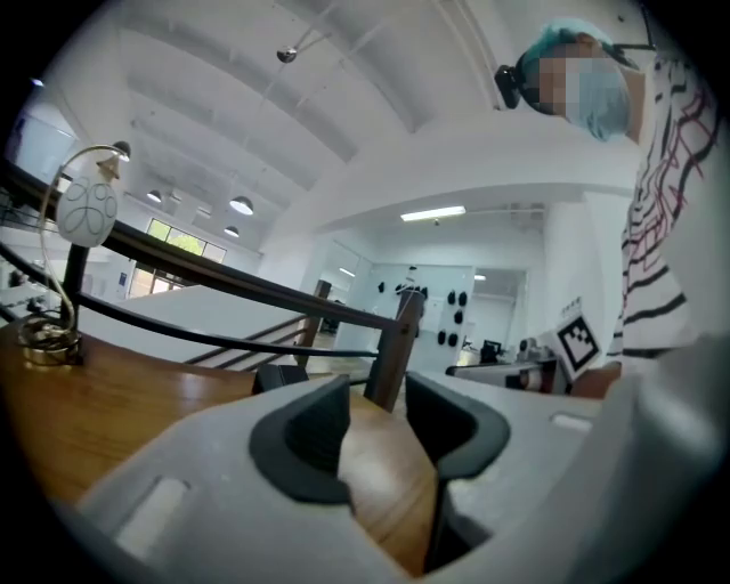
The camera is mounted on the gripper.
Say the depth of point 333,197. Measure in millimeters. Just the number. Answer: 2951
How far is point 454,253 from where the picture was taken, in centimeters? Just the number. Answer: 340.9
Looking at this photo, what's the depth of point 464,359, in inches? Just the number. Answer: 219.9
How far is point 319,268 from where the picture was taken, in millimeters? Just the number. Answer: 3604
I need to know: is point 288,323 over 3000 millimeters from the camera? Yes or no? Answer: No
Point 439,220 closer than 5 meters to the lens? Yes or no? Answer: Yes
